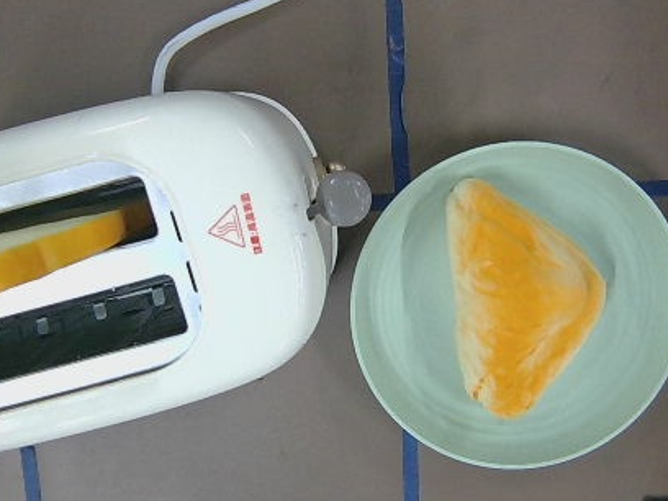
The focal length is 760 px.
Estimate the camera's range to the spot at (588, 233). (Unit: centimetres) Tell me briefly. Along the camera's viewing axis, the spot at (588, 233) is 45.9cm out.
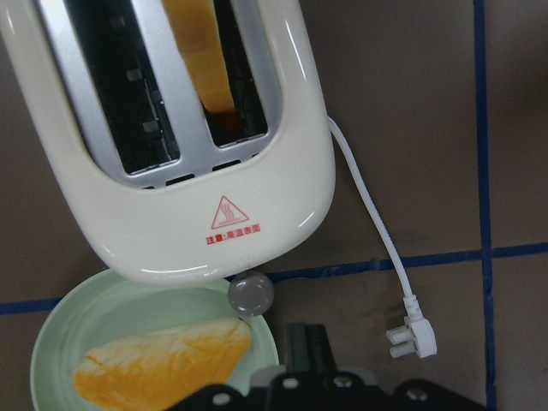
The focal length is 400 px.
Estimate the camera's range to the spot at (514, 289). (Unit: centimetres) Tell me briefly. Along the camera's viewing axis, the spot at (514, 289) is 37.4cm out.
